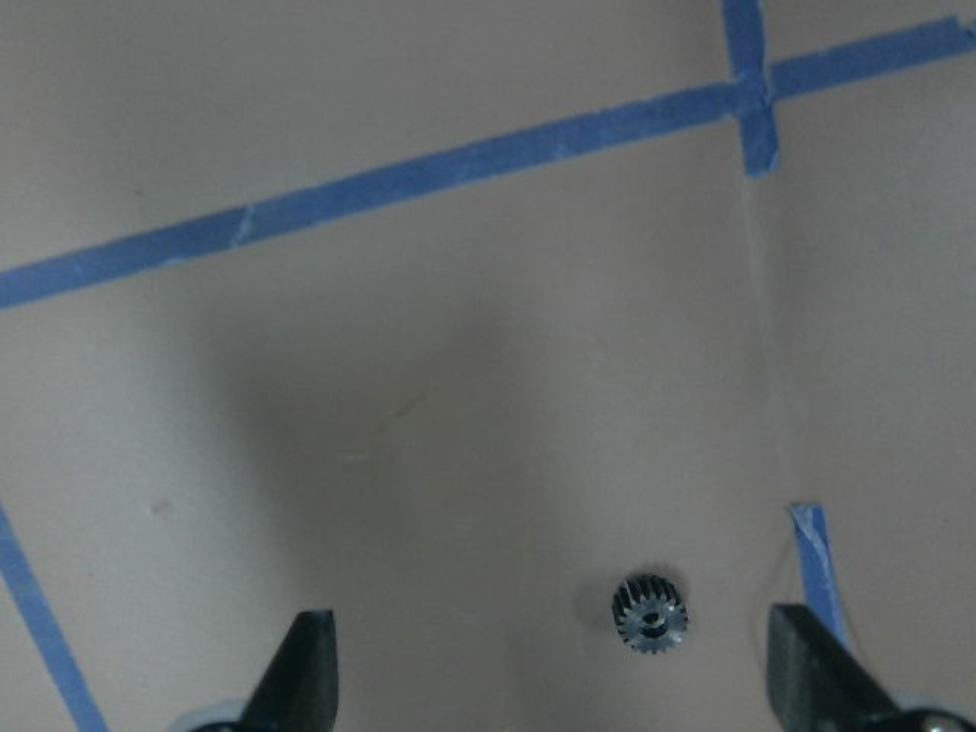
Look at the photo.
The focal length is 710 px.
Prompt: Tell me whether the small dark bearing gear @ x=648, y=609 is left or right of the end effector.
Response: right

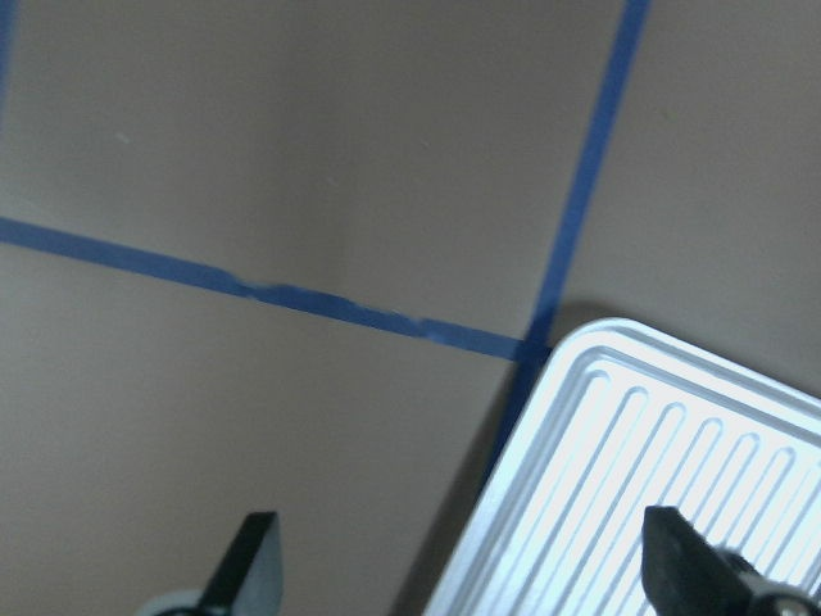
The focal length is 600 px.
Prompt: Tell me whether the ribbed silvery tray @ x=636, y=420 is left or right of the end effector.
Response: right

